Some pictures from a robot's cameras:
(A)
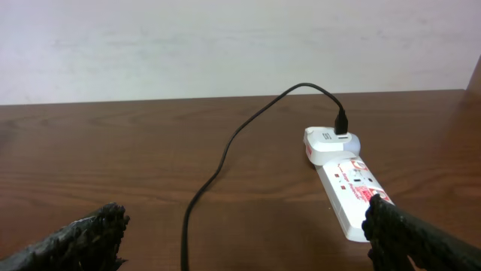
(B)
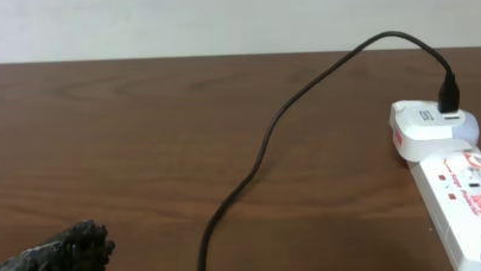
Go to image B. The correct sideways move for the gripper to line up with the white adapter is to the right.
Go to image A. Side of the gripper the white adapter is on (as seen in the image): right
